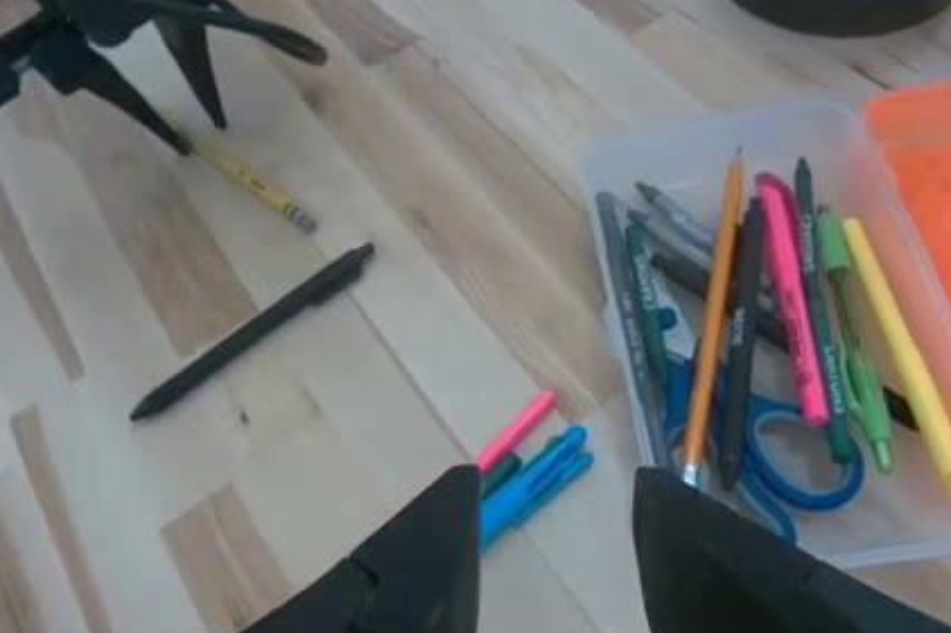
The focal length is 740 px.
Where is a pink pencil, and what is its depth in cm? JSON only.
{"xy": [773, 191], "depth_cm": 35.1}
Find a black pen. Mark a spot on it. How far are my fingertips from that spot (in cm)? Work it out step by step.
Where the fingertips would meet: at (559, 493), depth ≈ 10.9 cm
Black pen: at (342, 272), depth ≈ 37.6 cm
Forward = object depth - fingertip depth = 37.6 - 10.9 = 26.7 cm
Right of the fingertips ≈ -8.5 cm
Down from the fingertips ≈ -6.7 cm
Straight-line distance = √(forward² + right² + down²) = √(26.7² + (-8.5)² + (-6.7)²) = 28.8 cm
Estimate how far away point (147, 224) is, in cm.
41.3
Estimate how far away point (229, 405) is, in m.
0.354
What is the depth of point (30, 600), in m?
0.322
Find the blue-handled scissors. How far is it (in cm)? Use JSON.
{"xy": [769, 489], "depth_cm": 29.4}
